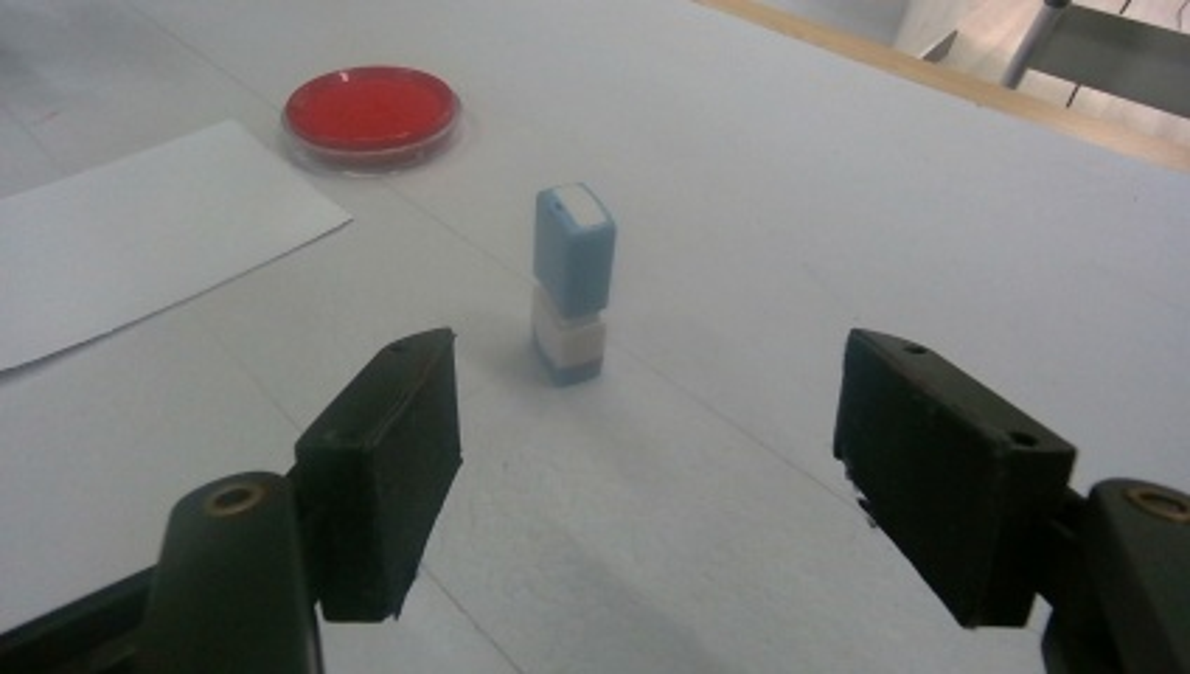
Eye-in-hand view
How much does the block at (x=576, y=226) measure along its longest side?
3.5 cm
